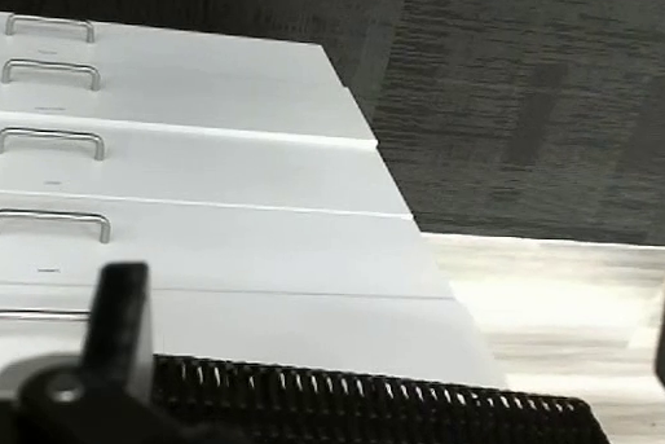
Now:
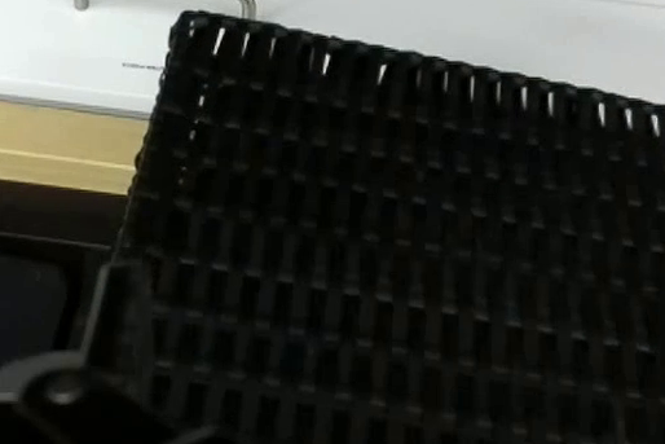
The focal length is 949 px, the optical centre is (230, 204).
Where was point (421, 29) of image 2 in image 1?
[232, 329]
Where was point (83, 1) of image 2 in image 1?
out of view
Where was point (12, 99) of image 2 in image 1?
out of view
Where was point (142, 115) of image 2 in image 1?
hidden
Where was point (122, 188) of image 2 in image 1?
out of view
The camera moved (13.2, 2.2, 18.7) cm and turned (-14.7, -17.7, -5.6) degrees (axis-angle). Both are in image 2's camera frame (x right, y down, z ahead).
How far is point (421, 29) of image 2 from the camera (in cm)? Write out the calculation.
Match in image 1: (232, 329)
Lens distortion: small
With the camera's turn undone = (232, 329) rotated by (14.7, 17.7, 5.6) degrees = (535, 97)
Disparity in x = 535 - 421 = 114 px
Pixels from centre = 535 - 230 = 305 px
Depth = (focal length * move right - pixels from centre * move ahead) / disparity = (949 * 13.2 - 305 * 18.7) / 114 = (12526.8 - 5703.5) / 114 = 6823.3 / 114 = 59.9 cm
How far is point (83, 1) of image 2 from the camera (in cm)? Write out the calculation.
Match in image 1: out of view, so can't triangulate
Depth ≈ 57.7 cm
